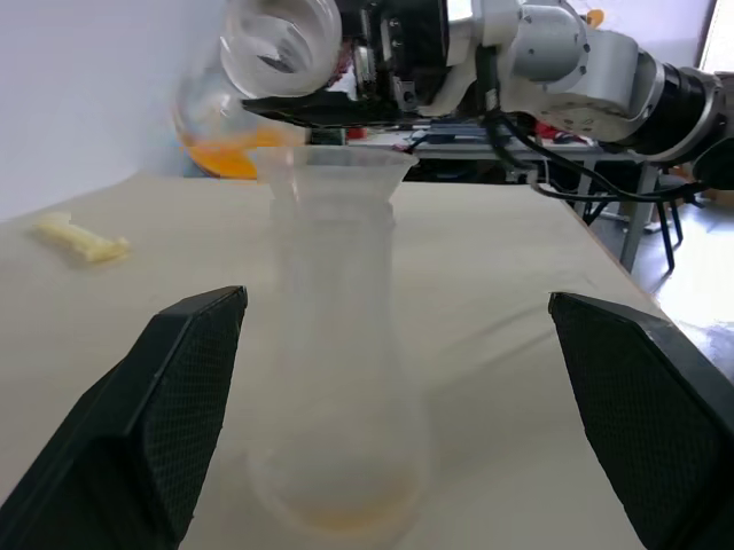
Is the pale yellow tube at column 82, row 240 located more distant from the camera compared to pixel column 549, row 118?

yes

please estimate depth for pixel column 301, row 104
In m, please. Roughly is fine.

~0.25 meters

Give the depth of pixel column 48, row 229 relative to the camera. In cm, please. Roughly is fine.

~55 centimeters

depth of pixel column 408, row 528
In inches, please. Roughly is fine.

~7 inches

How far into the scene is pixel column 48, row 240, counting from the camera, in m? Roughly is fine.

~0.53 meters

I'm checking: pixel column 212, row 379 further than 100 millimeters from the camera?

no

